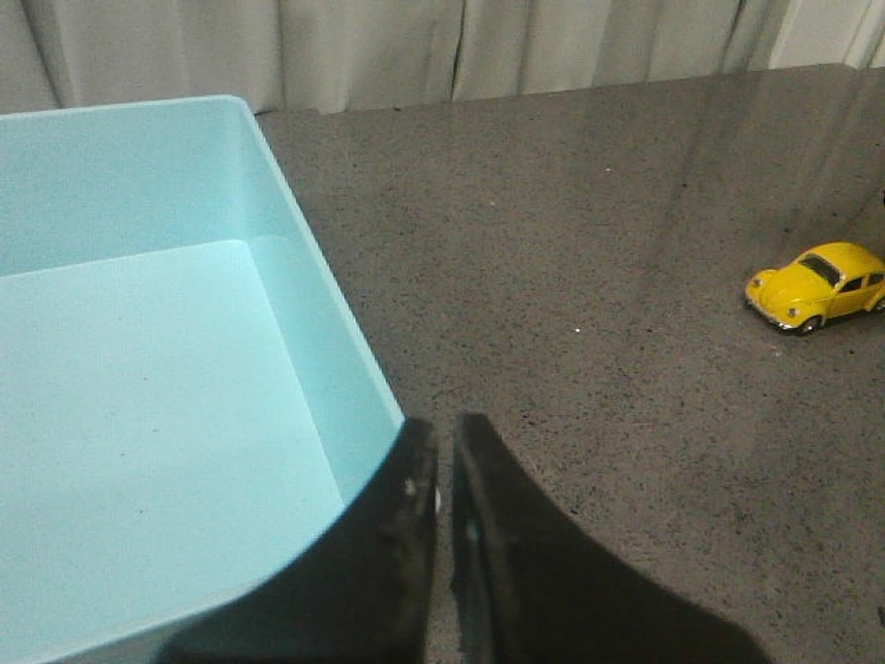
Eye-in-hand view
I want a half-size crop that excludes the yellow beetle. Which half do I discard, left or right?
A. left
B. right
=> B
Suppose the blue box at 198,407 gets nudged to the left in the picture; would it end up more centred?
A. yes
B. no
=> B
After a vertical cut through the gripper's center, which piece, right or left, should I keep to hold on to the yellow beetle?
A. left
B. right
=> B
